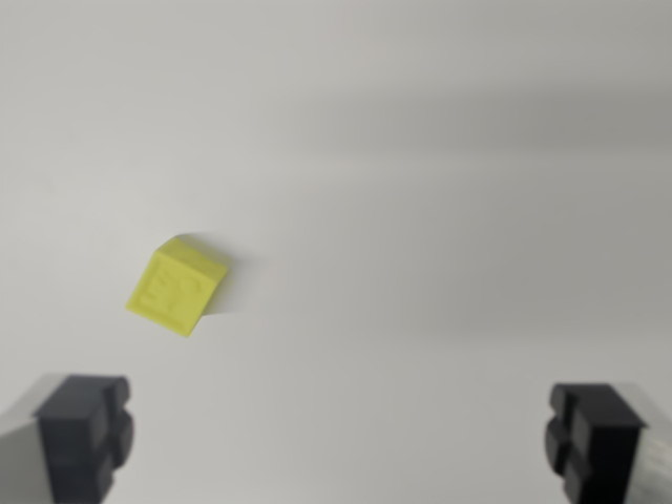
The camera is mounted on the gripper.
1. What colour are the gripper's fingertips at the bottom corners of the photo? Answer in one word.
Black
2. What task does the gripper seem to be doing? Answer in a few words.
Reaching to pick up a block
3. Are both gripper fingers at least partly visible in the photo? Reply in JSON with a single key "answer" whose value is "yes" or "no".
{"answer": "yes"}
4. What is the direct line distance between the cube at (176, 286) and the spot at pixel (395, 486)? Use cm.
28.8 cm
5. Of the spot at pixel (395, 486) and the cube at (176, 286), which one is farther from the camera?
the spot at pixel (395, 486)
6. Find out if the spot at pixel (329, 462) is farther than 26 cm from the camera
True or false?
true
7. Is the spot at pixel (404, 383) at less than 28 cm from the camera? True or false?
false
